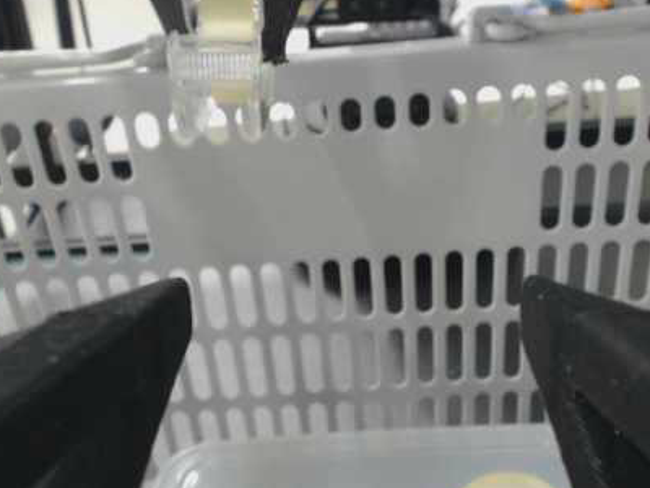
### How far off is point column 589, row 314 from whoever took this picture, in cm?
12.6cm

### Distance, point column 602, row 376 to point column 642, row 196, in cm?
24.6cm

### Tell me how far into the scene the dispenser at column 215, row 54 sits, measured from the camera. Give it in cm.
23.1cm

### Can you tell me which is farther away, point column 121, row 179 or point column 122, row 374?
point column 121, row 179

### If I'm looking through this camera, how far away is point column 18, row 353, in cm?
11.2cm

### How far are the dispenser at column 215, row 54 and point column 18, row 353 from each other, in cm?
13.1cm

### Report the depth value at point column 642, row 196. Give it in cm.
35.2cm

